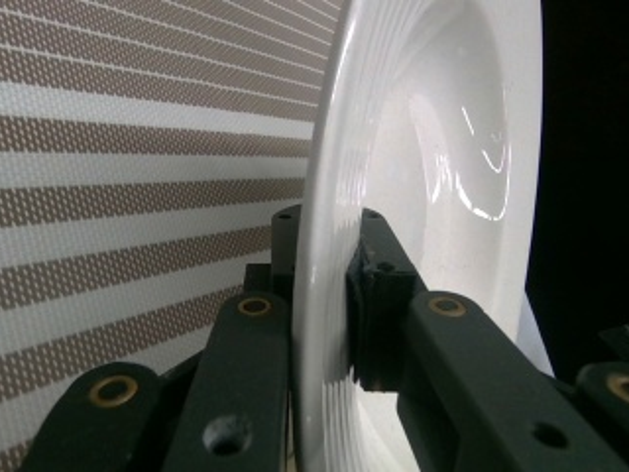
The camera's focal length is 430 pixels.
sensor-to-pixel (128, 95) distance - 0.16 metres
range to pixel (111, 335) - 0.13 metres
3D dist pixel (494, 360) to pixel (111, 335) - 0.11 metres
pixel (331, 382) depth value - 0.08 metres
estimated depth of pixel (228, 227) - 0.18 metres
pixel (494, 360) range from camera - 0.06 metres
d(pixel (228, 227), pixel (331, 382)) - 0.11 metres
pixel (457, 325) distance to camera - 0.07 metres
